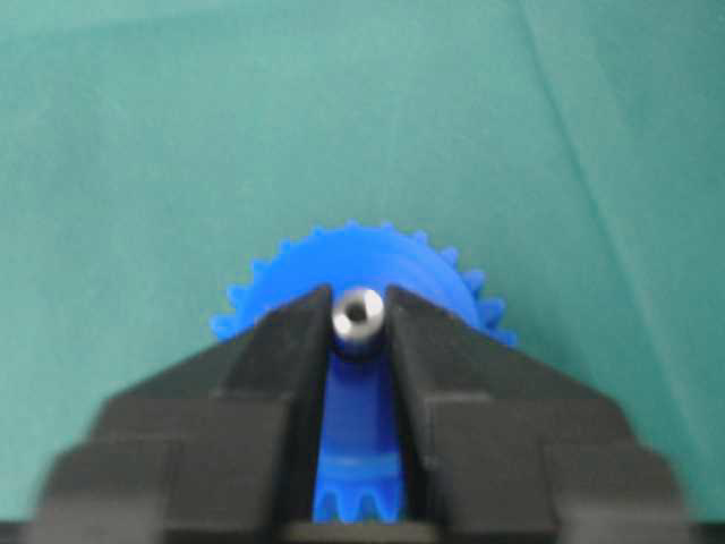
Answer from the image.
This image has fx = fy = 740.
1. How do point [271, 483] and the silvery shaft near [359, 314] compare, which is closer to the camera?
Point [271, 483].
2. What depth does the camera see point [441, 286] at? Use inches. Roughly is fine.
~7 in.
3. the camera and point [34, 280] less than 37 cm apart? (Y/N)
Y.
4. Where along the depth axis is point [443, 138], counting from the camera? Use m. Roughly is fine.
~0.25 m.
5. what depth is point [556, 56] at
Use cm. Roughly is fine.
~27 cm.
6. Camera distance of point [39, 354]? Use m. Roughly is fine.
~0.22 m.
